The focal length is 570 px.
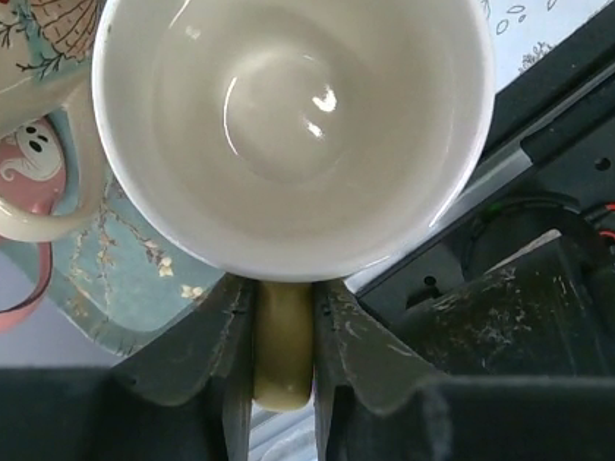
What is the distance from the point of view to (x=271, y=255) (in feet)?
0.410

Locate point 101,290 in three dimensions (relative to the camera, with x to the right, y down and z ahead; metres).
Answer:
(-0.140, 0.041, 0.386)

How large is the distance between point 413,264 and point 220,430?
24.3 cm

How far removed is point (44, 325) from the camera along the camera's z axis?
42.2 cm

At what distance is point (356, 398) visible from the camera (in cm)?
6.3

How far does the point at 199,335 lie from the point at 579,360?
0.114 meters

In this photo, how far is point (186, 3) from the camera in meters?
0.121

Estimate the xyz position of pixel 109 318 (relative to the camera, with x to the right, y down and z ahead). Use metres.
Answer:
(-0.138, 0.061, 0.395)

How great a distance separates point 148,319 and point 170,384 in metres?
0.331

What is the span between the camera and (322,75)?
0.144 m

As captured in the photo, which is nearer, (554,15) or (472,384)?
(472,384)

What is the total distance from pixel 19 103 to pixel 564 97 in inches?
9.15

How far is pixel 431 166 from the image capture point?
12.6 cm

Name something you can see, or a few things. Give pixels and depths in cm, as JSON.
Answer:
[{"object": "mug", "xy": [290, 90], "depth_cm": 14.5}, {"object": "black rail", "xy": [599, 65], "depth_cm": 24.7}, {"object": "tray", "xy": [135, 281], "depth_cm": 37.3}]

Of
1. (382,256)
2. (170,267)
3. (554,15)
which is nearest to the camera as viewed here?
(382,256)

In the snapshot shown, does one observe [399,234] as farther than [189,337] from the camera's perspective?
Yes

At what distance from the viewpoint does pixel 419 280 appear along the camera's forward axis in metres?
0.313

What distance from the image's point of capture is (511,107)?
26.5cm
